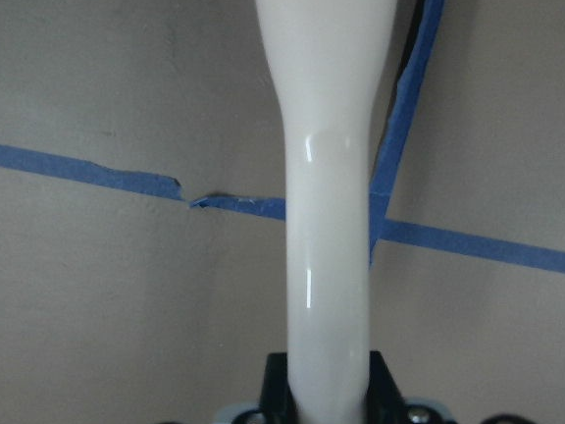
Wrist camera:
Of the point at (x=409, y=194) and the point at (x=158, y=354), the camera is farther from the point at (x=158, y=354).
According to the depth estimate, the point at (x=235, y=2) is 16.8 centimetres from the camera.
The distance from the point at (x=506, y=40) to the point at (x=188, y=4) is 11.7 centimetres.
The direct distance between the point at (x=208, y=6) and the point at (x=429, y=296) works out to 15.4 centimetres.
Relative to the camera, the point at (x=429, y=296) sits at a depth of 20.7 centimetres.
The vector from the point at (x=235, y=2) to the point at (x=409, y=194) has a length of 10.1 centimetres.
